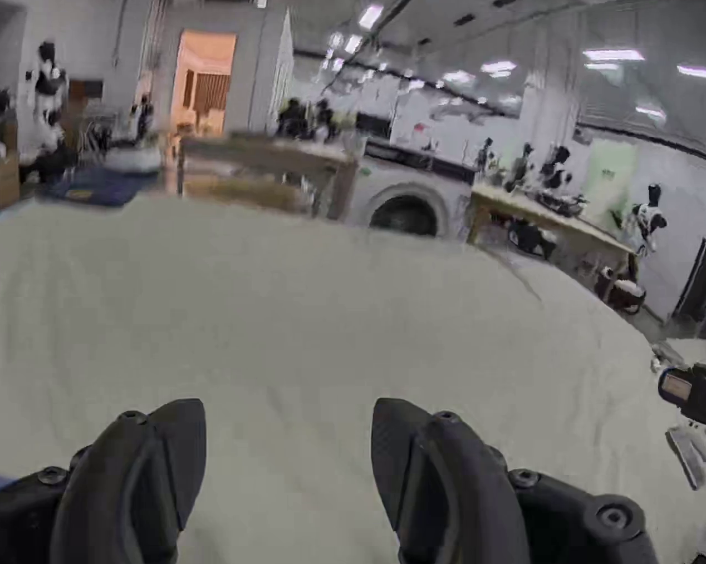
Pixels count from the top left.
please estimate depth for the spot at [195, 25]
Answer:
161.4 inches.
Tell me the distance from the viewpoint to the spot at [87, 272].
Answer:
Roughly 15.0 inches.
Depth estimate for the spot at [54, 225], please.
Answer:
Its depth is about 18.1 inches.
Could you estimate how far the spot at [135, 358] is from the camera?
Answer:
Roughly 11.4 inches.
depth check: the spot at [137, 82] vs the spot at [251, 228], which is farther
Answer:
The spot at [137, 82] is the farther one.
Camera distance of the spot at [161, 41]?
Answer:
Around 156.2 inches.
